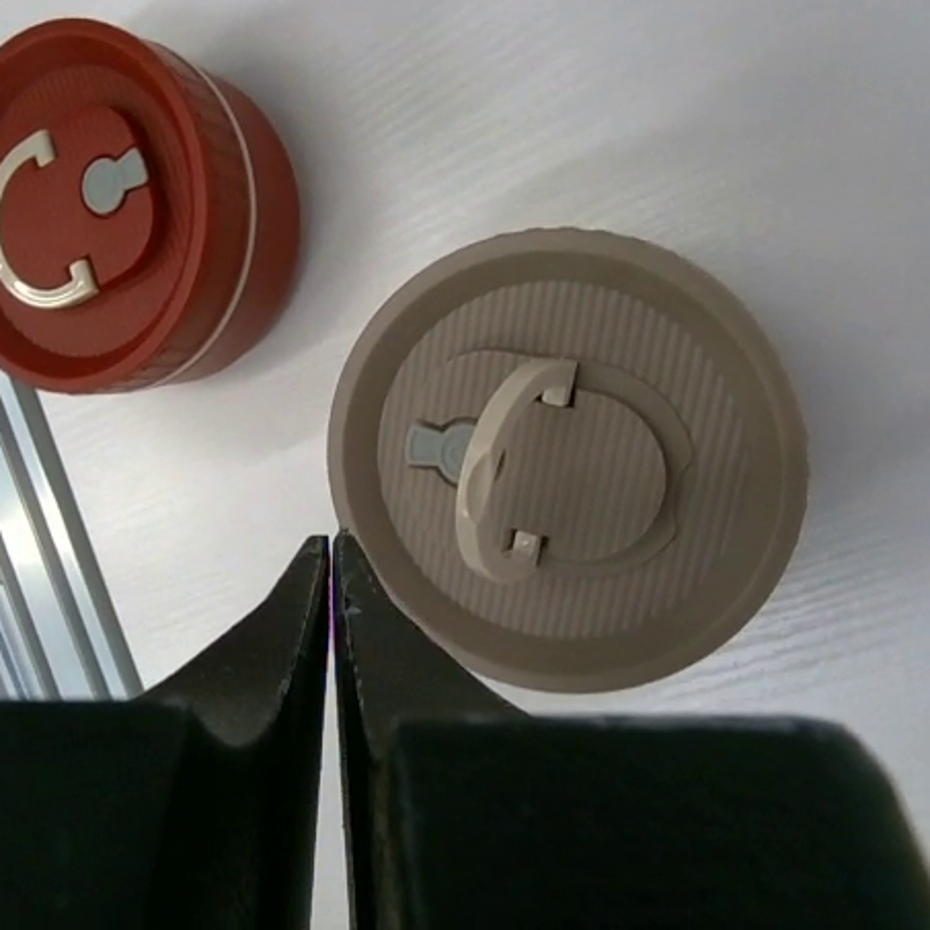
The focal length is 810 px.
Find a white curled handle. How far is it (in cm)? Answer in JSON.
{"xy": [40, 148], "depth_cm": 25.3}
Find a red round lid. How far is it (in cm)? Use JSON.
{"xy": [97, 191], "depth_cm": 24.4}
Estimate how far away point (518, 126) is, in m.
0.248
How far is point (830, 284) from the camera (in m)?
0.218
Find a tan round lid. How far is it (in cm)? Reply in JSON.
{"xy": [567, 442], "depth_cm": 19.3}
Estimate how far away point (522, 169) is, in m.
0.249
